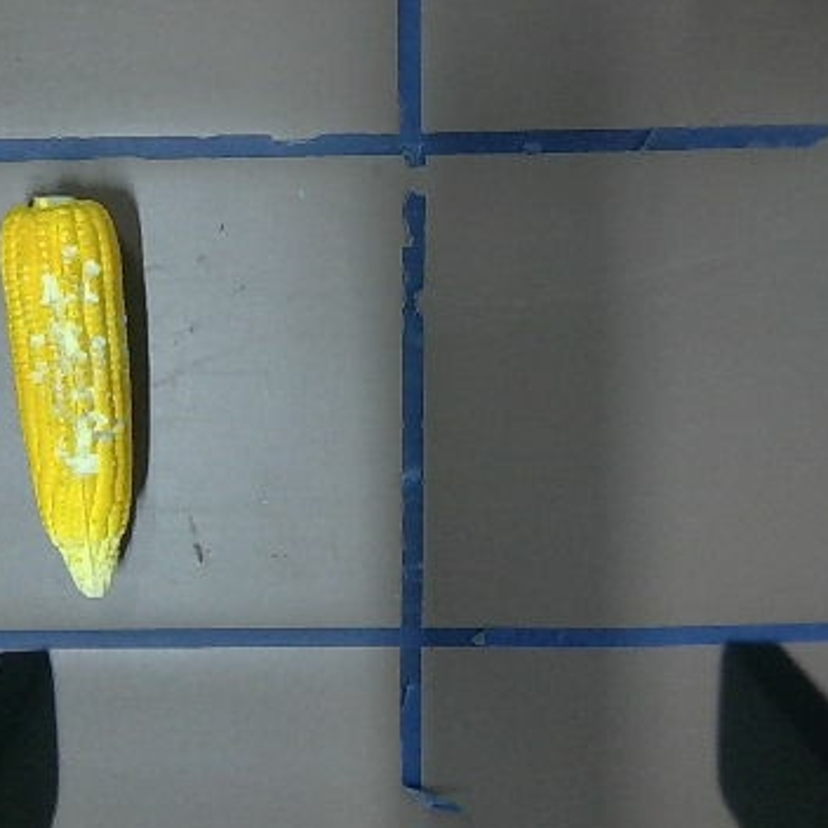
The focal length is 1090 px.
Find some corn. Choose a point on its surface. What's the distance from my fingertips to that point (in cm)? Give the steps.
Where the fingertips would meet: at (377, 672), depth ~ 16.0 cm
Corn: at (59, 248), depth ~ 44.5 cm
Forward = object depth - fingertip depth = 44.5 - 16.0 = 28.5 cm
Right of the fingertips ~ -10.9 cm
Down from the fingertips ~ -7.0 cm
Distance = sqrt(forward**2 + right**2 + down**2) = sqrt(28.5**2 + (-10.9)**2 + (-7.0)**2) = 31.3 cm
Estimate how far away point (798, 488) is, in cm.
50.7
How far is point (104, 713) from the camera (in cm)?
53.6
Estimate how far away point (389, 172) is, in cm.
48.4
